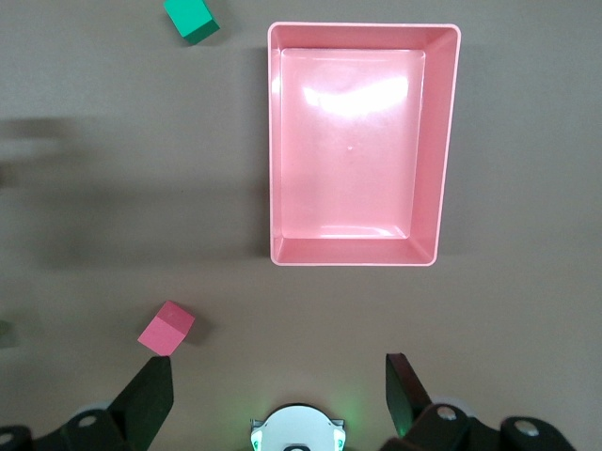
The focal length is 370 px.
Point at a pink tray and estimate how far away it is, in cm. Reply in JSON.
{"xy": [362, 91], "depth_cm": 55.8}
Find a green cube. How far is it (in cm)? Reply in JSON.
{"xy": [193, 19], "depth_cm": 48.7}
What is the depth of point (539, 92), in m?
0.560
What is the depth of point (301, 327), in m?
0.671
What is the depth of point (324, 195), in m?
0.604
